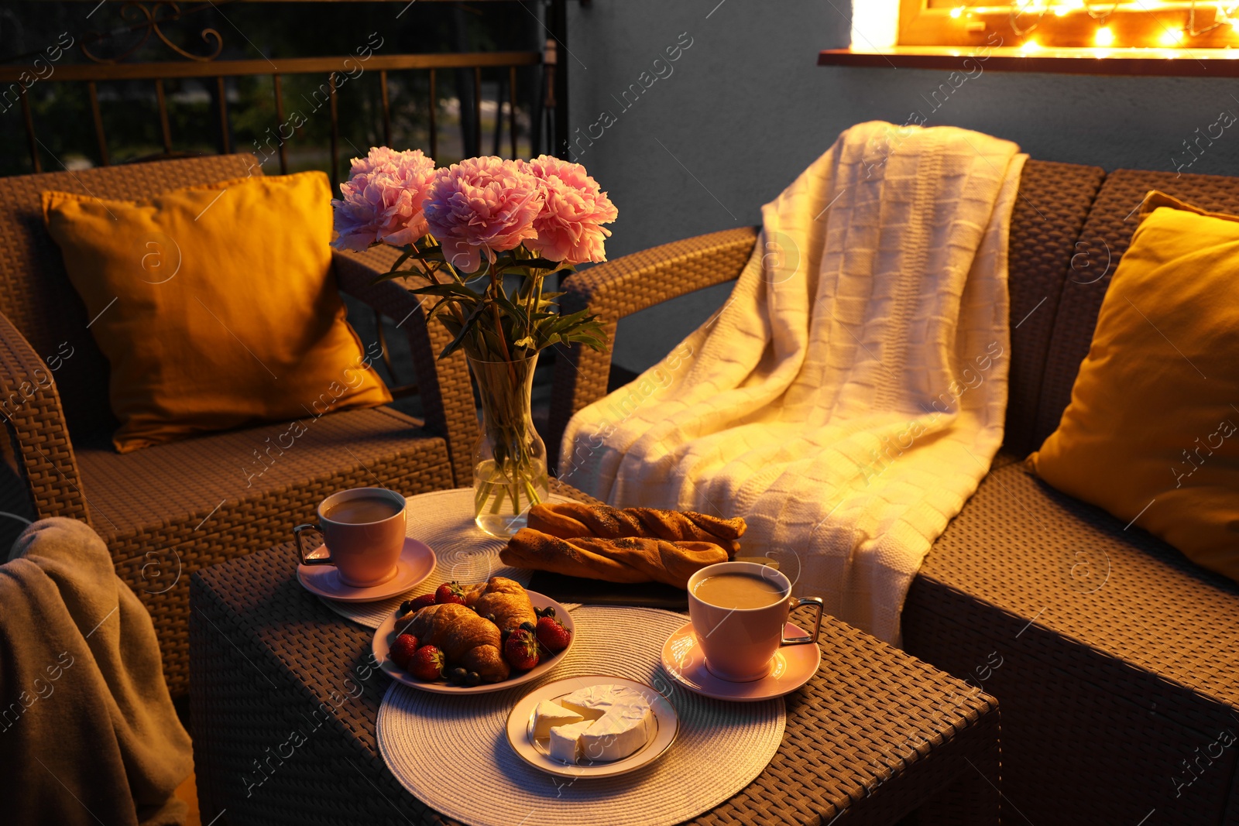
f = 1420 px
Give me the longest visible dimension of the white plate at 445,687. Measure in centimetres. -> 19.1
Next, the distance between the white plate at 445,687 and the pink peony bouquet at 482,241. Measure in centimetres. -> 43.0
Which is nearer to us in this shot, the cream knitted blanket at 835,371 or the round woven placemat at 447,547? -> round woven placemat
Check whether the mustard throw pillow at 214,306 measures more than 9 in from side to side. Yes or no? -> yes
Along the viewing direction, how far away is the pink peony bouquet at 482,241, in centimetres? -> 139.1
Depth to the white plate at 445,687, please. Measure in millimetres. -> 1330
